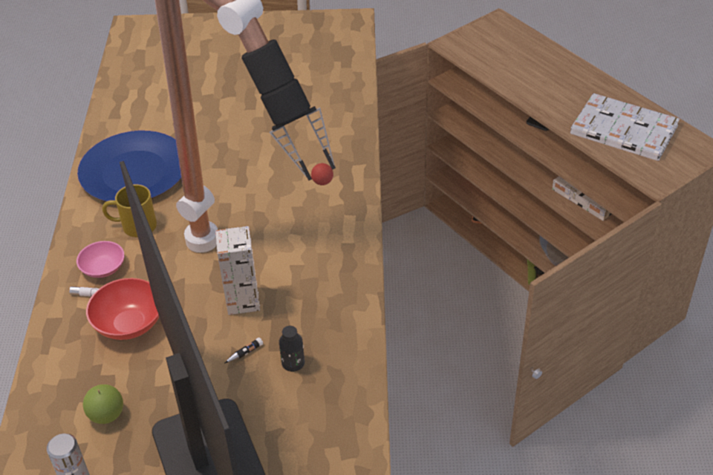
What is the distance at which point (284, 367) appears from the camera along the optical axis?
2121mm

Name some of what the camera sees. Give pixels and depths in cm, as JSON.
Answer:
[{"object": "marker", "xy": [246, 349], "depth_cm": 214.4}, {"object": "box", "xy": [238, 270], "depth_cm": 214.1}]

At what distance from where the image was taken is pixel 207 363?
7.027ft

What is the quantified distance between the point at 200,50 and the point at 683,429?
1703 mm

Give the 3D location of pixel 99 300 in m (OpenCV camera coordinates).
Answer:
(-0.542, 0.134, 2.225)

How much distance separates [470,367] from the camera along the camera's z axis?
3.110 metres

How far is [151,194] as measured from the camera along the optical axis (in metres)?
2.481

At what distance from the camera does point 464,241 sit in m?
3.477

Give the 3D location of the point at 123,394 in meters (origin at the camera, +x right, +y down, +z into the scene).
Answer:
(-0.461, 0.311, 2.093)

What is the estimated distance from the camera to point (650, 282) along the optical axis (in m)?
2.884

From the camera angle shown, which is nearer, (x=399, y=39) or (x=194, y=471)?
(x=194, y=471)

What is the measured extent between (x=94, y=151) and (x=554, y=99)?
1.248m

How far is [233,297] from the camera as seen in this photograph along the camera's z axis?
2.197 meters

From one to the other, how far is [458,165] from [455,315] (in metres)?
0.472

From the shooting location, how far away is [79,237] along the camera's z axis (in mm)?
2408

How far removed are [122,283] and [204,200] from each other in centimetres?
24.8

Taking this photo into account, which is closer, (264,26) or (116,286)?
(116,286)

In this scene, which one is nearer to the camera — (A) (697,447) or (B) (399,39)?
(A) (697,447)
